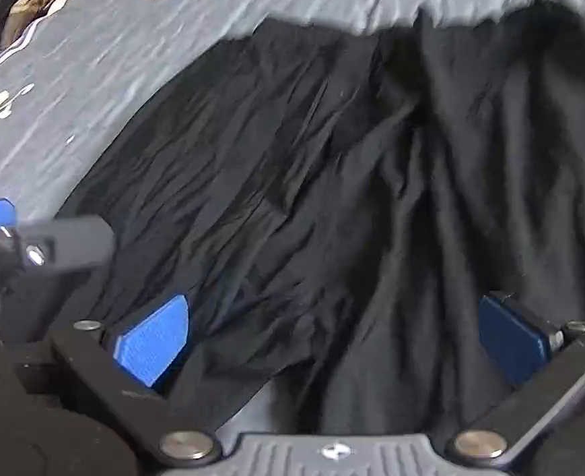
Prompt: Estimate how far from the lens the spot at pixel <412, 189> is. Measure in mm. Digits only.
Response: 307

Prompt: Say the depth of the spot at pixel <188, 100>. Measure in mm. Digits only.
Response: 437

Prompt: Can you tell how far the spot at pixel <242, 211> is from the camera, in mm? Digits only.
Response: 342

Prompt: The spot at pixel <395, 20> vs the spot at pixel <231, 331>: is the first one nearer the camera?
Response: Nope

Prompt: Tell me the distance between the spot at pixel <395, 20> and the spot at pixel <242, 211>. Measure in mm. Digits only.
Response: 282

